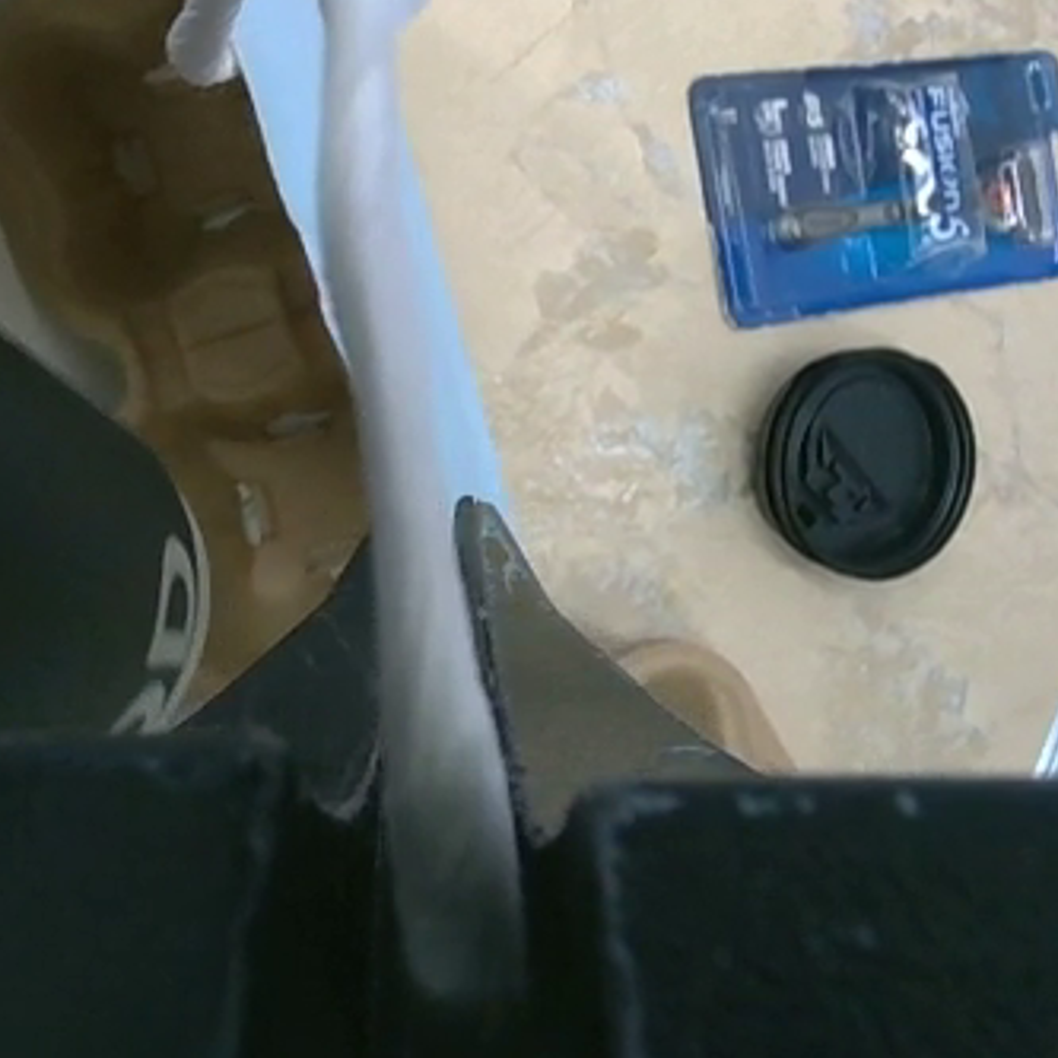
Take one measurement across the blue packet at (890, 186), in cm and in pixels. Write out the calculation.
Actual span ≈ 9.9 cm
Opposite edges: (871, 66), (909, 295)
Apparent span = √((909 − 871)² + (295 − 66)²) = 232 px
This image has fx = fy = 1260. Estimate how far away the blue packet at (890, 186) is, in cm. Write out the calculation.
Depth = focal length × actual span / apparent span = 1260 × 9.9 / 232 = 53.8 cm
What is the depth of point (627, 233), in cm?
49.4
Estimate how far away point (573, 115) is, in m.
0.488
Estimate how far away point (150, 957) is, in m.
0.031
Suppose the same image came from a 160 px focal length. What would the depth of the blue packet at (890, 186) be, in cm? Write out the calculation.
Depth = focal length × actual span / apparent span = 160 × 9.9 / 232 = 6.8 cm
